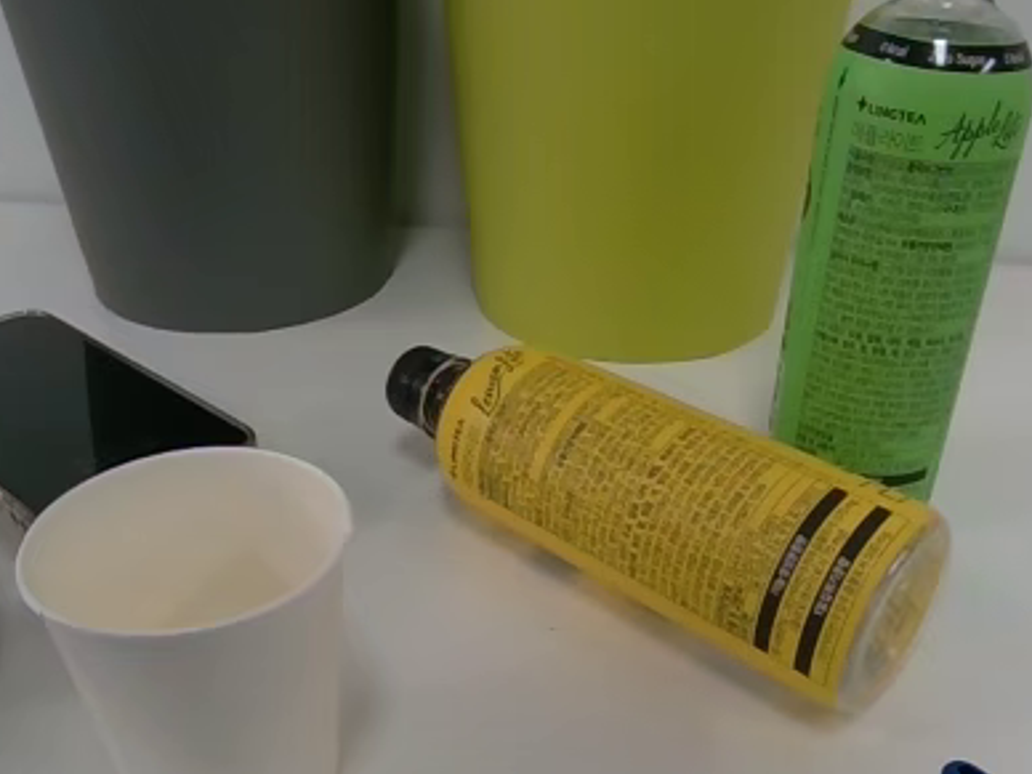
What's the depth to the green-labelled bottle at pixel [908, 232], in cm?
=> 31.5
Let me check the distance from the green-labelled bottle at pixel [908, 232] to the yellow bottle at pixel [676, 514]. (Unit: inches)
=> 4.4
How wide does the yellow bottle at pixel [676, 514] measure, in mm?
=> 62
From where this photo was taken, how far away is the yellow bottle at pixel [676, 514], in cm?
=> 30.0
